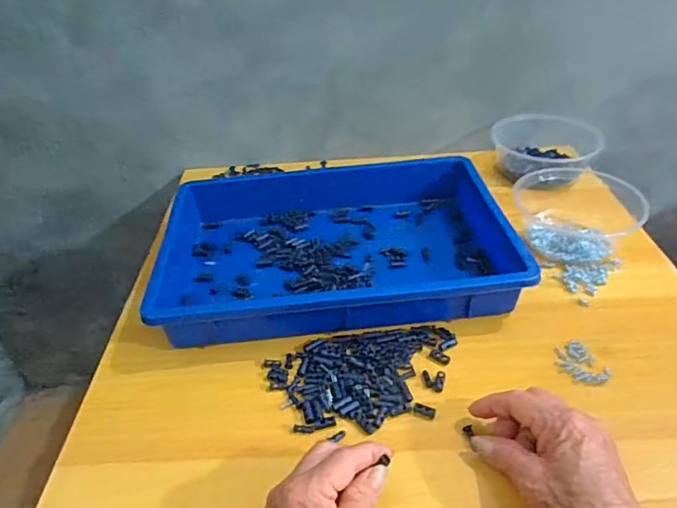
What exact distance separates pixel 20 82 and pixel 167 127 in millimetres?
220

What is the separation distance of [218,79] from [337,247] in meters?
0.336

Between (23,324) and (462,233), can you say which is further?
(23,324)

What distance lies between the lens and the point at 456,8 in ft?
2.298

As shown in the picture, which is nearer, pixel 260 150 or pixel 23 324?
pixel 260 150

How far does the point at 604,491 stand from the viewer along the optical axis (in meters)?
0.317

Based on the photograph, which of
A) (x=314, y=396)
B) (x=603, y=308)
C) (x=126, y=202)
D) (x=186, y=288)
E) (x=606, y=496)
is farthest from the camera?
(x=126, y=202)

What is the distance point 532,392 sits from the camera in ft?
1.268

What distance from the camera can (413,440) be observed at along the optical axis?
1.352 feet

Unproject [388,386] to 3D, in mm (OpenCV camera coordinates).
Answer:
(44, 116, 447)

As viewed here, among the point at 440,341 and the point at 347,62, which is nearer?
the point at 440,341

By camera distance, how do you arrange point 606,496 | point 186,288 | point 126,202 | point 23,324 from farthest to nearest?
point 23,324, point 126,202, point 186,288, point 606,496

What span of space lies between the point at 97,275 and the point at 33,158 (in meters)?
0.270

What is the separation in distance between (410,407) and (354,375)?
0.057 meters

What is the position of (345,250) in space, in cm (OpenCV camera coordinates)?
(0.9, -0.5, 60.6)

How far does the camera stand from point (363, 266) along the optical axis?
0.578m

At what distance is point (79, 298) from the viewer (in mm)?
1075

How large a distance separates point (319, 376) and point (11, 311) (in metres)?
0.904

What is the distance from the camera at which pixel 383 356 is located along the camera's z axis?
0.475 meters

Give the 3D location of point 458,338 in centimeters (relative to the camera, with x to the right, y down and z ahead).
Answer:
(11.6, 8.1, 49.3)

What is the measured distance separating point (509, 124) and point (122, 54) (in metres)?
0.575

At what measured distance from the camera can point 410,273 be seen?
1.856 feet

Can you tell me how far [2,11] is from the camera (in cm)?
69.6
